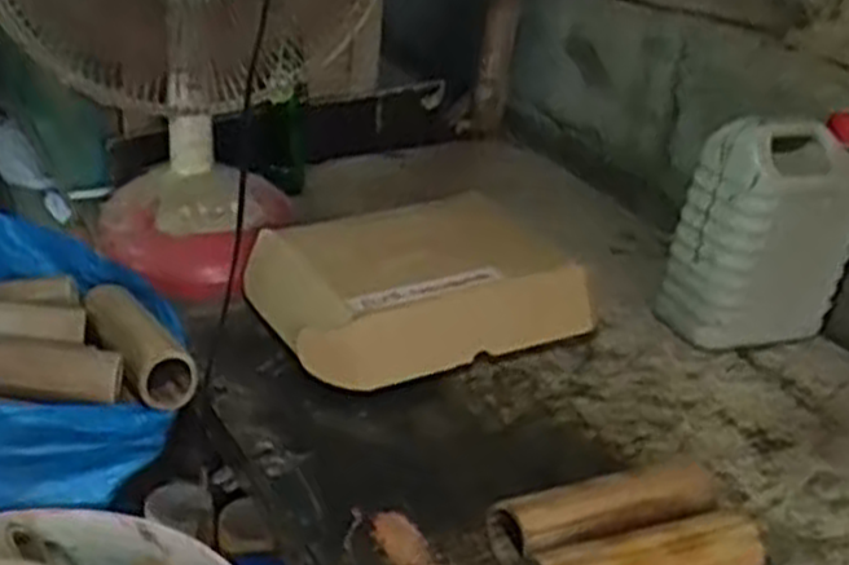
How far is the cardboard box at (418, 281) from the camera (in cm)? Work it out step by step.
Opposite edges: (264, 321), (584, 266)
Actual span: about 32.8 cm
Span in pixels = sqrt((584 - 264)^2 + (321 - 266)^2) = 325 px
Focal length: about 1030 px
Distance = focal length * actual span / span in pixels = 1030 * 32.8 / 325 = 104.0 cm
